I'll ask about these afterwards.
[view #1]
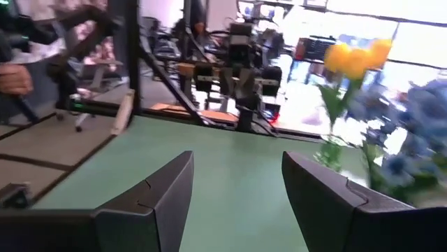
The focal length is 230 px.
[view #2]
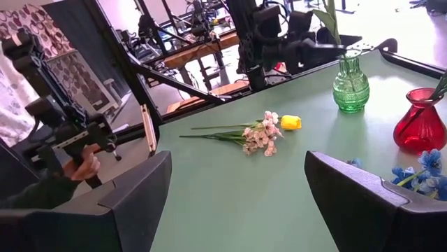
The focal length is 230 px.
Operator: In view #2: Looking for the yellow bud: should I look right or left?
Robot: right
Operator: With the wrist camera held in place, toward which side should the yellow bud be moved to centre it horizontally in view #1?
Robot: left
